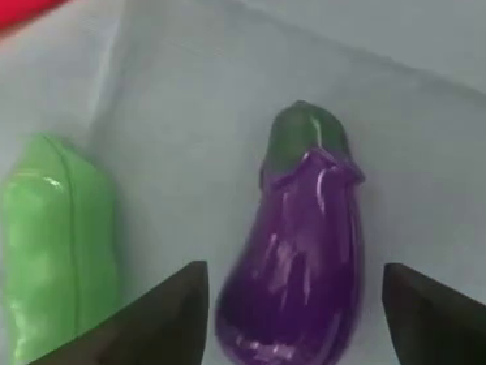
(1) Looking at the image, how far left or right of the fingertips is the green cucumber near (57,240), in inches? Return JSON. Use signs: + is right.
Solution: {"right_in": -2.7}
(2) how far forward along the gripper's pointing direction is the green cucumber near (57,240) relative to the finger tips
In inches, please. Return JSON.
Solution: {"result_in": 0.4}
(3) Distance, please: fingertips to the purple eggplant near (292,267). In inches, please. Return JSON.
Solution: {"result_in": 0.3}
